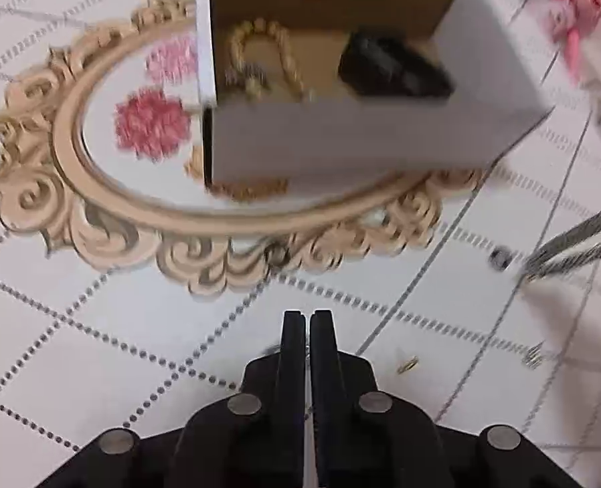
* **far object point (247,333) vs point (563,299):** point (563,299)
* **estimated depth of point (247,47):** 235 millimetres
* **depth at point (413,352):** 202 millimetres
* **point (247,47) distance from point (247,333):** 171 millimetres
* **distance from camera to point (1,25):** 209 millimetres
